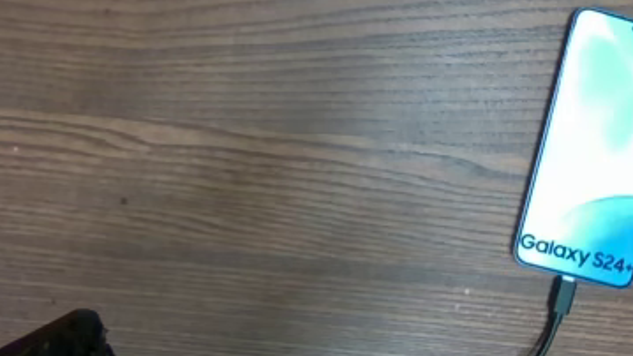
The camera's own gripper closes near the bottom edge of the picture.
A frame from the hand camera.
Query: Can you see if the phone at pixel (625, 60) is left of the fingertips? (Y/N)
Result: N
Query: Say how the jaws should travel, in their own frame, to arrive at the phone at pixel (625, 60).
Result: right 140 mm / down 34 mm / forward 257 mm
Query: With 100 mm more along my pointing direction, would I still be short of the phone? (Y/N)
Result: Y
